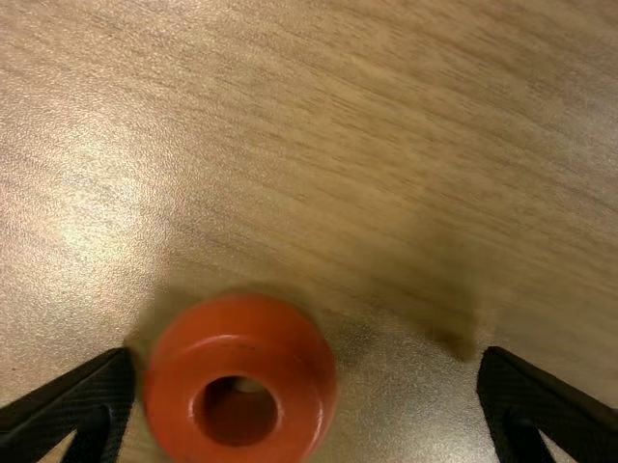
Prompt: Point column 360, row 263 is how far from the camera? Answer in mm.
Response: I'd estimate 91 mm.

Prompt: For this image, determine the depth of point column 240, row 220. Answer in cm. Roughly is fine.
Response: It's about 9 cm away.

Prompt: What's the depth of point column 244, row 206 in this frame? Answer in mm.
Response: Point column 244, row 206 sits about 87 mm away.

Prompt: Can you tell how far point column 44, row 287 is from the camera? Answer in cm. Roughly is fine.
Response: Approximately 9 cm.

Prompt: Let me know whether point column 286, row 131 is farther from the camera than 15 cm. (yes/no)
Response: No

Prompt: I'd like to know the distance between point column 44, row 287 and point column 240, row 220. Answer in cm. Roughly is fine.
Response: Roughly 5 cm in a straight line.

